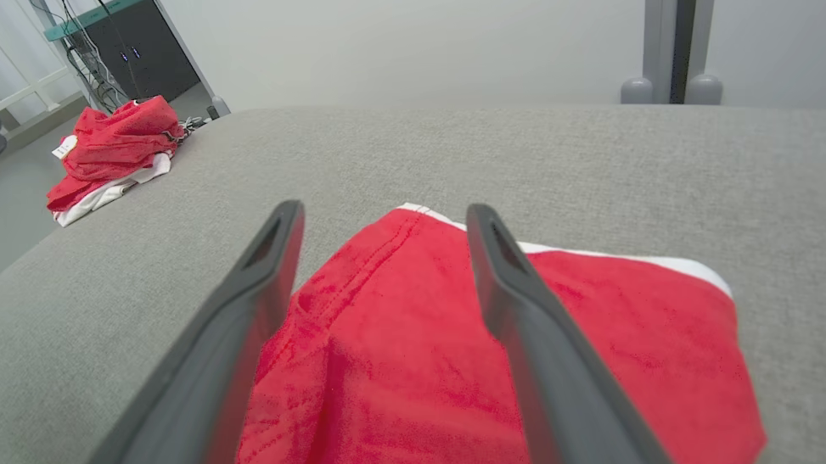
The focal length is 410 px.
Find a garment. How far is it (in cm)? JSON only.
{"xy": [107, 193], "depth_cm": 46.9}
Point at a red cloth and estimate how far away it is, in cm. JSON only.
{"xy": [126, 136], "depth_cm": 44.5}
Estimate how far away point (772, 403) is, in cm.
13.6
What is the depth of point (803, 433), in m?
0.127
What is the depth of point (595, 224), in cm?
22.2
